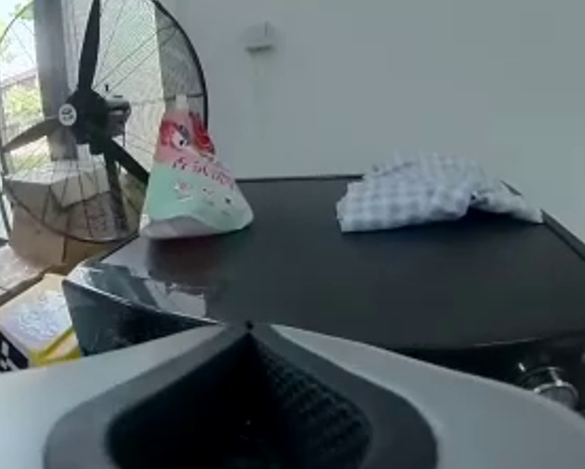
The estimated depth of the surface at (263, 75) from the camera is eight hundred seventy-eight millimetres.
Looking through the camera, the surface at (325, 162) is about nine hundred forty-seven millimetres away.
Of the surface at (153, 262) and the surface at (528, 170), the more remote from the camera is the surface at (528, 170).
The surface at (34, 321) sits six hundred fifty-seven millimetres from the camera.
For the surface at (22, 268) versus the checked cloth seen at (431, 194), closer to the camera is the checked cloth seen at (431, 194).
